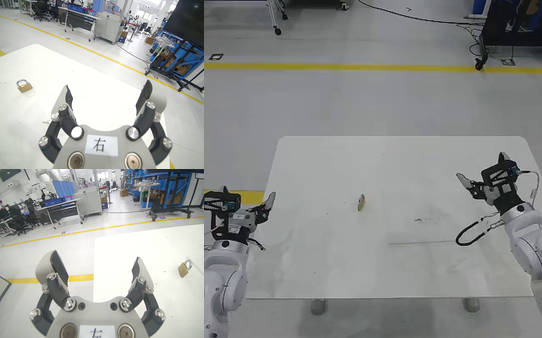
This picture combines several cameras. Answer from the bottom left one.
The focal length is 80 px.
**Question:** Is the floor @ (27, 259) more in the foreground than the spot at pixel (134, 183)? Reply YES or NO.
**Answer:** YES.

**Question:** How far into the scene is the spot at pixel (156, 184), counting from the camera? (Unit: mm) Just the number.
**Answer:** 2083

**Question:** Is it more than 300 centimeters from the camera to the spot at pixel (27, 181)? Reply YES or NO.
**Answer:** YES.

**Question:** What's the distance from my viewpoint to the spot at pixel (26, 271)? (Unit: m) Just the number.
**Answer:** 1.473

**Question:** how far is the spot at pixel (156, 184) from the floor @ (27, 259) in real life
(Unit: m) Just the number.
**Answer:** 4.130

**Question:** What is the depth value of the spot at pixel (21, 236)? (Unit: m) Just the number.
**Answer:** 2.988

